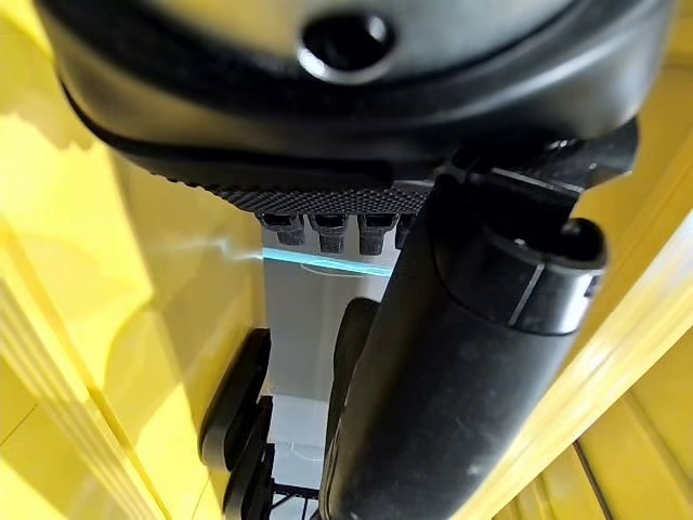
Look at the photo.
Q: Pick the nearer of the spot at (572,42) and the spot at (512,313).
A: Between the spot at (572,42) and the spot at (512,313), the one more in the foreground is the spot at (572,42).
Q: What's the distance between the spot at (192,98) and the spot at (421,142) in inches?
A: As the crow flies, the spot at (192,98) to the spot at (421,142) is 1.7 inches.
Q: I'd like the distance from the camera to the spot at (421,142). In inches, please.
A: Seen from the camera, the spot at (421,142) lies at a depth of 2.4 inches.
